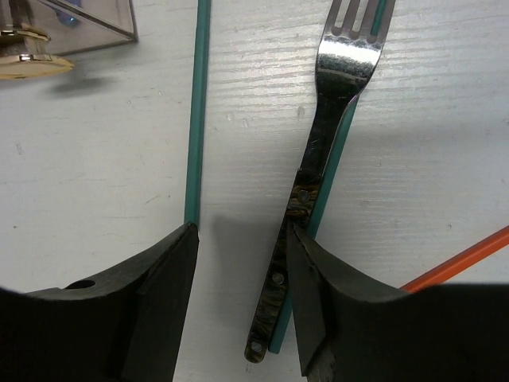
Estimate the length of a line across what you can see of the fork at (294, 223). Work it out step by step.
Actual span ≈ 17.6 cm
Opposite edges: (252, 361), (355, 30)
Span in the image = √((355 − 252)² + (361 − 30)²) = 347 px
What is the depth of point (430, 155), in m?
0.144
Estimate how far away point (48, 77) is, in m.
0.170
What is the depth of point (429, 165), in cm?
14.5
